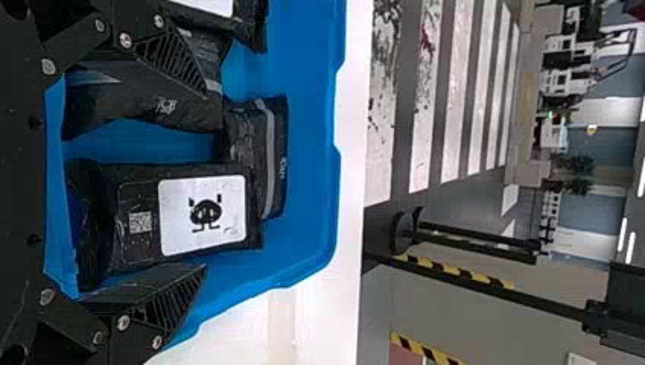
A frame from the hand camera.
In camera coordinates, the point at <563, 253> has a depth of 10413 mm.
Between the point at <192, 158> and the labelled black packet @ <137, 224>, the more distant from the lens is the point at <192, 158>.
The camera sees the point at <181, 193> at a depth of 240 mm.
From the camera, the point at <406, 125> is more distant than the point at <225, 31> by 2125 mm.
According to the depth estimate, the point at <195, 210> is 247 mm from the camera.
